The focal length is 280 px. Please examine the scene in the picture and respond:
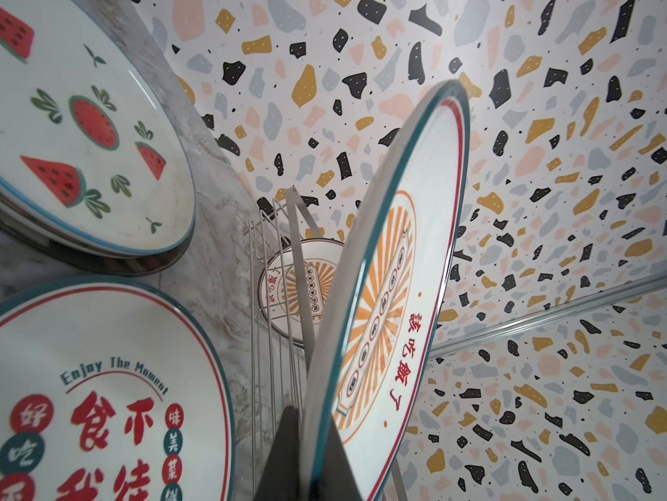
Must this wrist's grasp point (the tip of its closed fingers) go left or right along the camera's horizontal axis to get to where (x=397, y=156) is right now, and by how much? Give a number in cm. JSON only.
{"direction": "right", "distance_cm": 2.9}

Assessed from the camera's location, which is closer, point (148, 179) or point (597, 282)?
point (148, 179)

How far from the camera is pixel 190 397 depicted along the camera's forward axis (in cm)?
21.3

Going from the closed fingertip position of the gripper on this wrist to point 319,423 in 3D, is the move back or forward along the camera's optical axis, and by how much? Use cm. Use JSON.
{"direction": "back", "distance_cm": 2.6}

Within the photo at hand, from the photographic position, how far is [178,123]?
1.300 feet

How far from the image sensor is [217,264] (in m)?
0.363

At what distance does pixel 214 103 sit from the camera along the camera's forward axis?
509 mm

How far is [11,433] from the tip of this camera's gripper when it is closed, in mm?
145

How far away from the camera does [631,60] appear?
58.4cm

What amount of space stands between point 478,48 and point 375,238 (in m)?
0.608

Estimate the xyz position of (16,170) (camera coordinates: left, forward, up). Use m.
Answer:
(0.177, 0.140, 0.042)

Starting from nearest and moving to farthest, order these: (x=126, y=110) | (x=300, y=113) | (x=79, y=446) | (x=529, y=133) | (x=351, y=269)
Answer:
(x=351, y=269) → (x=79, y=446) → (x=126, y=110) → (x=300, y=113) → (x=529, y=133)

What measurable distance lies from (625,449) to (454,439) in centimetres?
35.7

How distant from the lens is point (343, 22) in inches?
18.85

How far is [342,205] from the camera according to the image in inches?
26.09

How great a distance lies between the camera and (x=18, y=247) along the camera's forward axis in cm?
15.4

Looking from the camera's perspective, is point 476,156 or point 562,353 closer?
point 476,156

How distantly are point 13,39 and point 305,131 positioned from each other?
1.412 ft

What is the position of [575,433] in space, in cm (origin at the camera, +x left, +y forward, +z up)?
(-60.0, 75.1, -42.9)

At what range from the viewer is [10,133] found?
14.5cm

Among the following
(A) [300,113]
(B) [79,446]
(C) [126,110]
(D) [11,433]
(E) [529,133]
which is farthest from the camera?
(E) [529,133]

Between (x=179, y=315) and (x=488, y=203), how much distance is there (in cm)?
70.9

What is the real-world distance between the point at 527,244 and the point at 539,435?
18.25 inches

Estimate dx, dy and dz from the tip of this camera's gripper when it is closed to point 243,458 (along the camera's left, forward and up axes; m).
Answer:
(0.085, 0.188, -0.150)

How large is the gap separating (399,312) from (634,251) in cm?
100.8

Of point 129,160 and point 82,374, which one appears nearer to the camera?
point 82,374

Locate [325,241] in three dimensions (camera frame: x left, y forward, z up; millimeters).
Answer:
(16, 480, 12)
